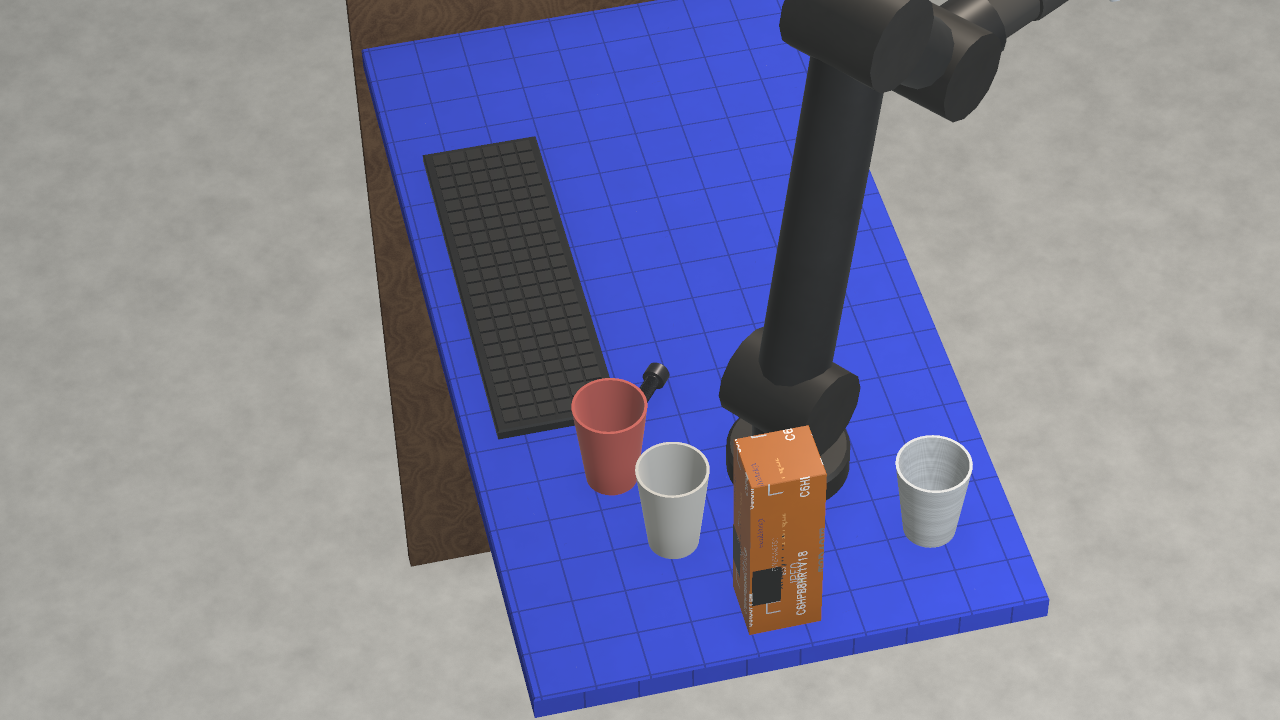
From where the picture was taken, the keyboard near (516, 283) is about 3.37 metres away.
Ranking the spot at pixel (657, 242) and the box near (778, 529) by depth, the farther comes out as the spot at pixel (657, 242).
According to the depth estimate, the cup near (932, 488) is 3.14 metres from the camera.
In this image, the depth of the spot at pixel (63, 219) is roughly 4.84 metres.
